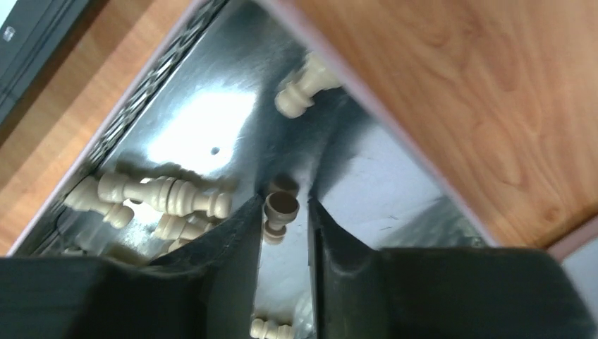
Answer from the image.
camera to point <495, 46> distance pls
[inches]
Approximately 4.6 inches
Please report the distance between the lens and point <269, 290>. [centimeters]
Approximately 18.7 centimeters
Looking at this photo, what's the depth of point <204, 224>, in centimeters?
Approximately 14.8 centimeters
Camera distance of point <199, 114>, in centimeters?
Approximately 13.0 centimeters
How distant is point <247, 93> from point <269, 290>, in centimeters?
Approximately 12.3 centimeters
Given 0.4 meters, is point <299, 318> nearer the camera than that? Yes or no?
Yes
